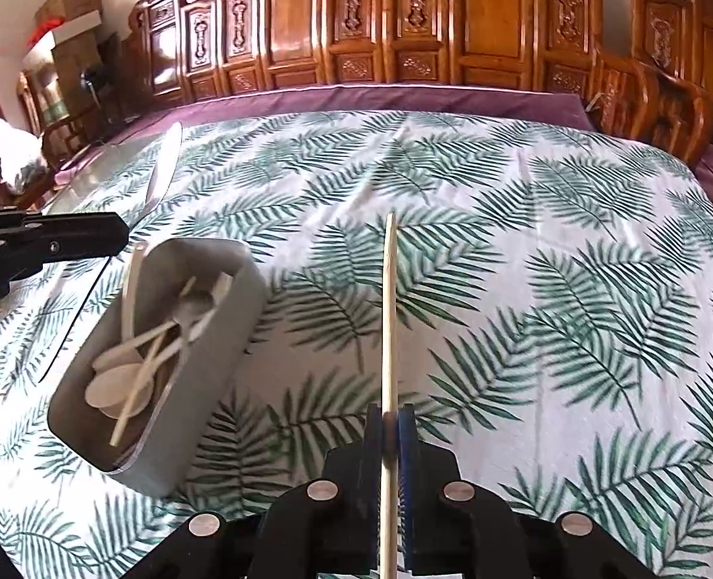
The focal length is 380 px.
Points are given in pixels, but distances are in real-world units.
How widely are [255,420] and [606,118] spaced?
1.00m

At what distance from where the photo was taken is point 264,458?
22.9cm

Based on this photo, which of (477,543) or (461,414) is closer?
(477,543)

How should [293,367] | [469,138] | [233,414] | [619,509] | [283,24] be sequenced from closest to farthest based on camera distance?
[619,509] < [233,414] < [293,367] < [469,138] < [283,24]

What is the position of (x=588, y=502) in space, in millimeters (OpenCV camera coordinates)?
(141, 128, 171)

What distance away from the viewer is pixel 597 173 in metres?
0.42

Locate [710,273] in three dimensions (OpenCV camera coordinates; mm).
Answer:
(381, -29, 276)

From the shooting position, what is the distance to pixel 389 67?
113.4cm

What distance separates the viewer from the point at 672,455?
0.569 ft

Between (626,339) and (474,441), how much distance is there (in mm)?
157

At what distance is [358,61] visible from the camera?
115.6cm

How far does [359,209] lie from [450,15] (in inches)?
39.95

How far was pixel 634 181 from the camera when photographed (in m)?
0.41

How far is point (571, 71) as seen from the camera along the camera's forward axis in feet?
2.96

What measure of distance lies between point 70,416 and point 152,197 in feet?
0.69

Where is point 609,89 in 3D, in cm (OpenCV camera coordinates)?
(62.1, -53.2, 70.3)

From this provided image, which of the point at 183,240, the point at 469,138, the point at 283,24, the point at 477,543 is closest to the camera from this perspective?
the point at 477,543

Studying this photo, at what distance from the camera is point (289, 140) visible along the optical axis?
586mm

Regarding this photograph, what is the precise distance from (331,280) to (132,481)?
23.1 cm

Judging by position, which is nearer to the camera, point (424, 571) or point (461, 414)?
point (424, 571)

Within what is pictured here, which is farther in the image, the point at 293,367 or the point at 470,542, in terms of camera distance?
the point at 293,367

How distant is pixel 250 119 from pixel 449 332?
64.6cm

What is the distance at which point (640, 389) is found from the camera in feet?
0.70
